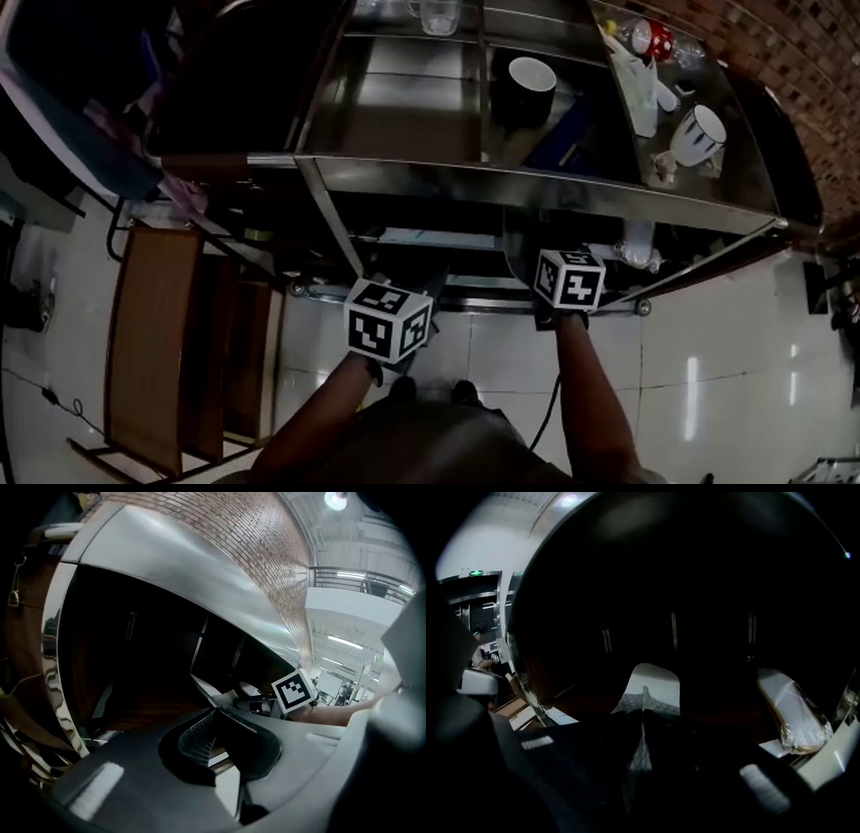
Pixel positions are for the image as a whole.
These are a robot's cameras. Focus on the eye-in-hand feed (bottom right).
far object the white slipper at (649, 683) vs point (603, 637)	point (603, 637)
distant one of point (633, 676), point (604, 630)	point (604, 630)
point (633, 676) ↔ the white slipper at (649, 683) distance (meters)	0.038
